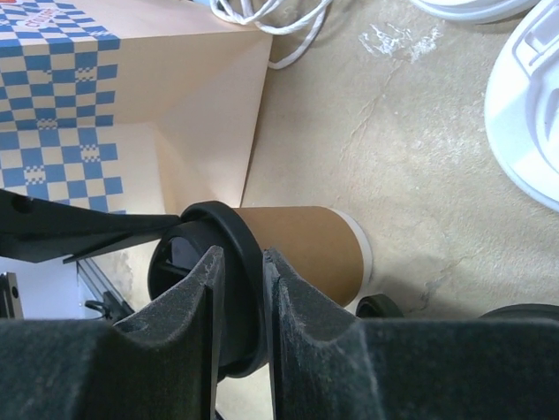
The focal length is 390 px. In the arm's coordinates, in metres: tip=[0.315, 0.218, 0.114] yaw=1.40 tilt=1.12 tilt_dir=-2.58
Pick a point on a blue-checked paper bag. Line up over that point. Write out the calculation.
Blue-checked paper bag: pixel (77, 99)
Where the gripper would land: (397, 224)
Error right in the image ≈ -0.135 m
Error up in the image ≈ 0.071 m
Image right, in the arm's axes = (cos(yaw), sin(yaw)) = (cos(1.40), sin(1.40)) = (0.170, 0.985)
Image up, in the arm's axes = (-sin(yaw), cos(yaw)) = (-0.985, 0.170)
Move = error right × image right + error up × image up = -0.135 × (0.170, 0.985) + 0.071 × (-0.985, 0.170) = (-0.093, -0.121) m
Goal = tip + move = (0.315, 0.218) + (-0.093, -0.121) = (0.222, 0.097) m
Length of the move = √((-0.093)² + (-0.121)²) = 0.153 m
Already lined up (within 0.02 m)? 0.153 ≥ 0.02, so no
